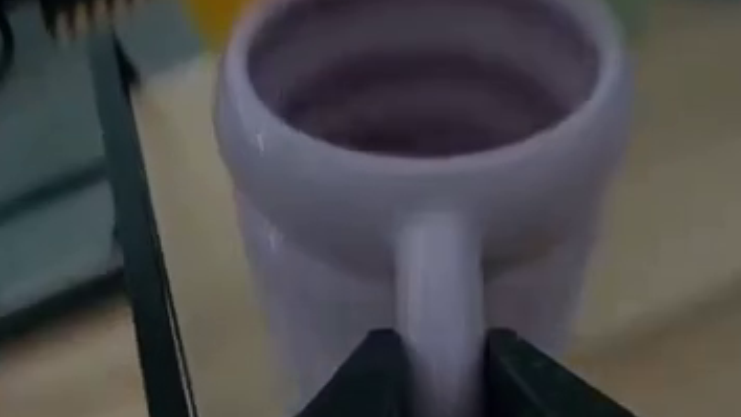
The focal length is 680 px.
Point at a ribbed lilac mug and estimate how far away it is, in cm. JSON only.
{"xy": [421, 99], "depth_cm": 17.2}
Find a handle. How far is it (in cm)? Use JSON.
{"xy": [440, 283], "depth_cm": 10.5}
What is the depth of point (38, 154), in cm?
176.9
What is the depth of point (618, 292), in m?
0.22
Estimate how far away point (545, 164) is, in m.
0.11
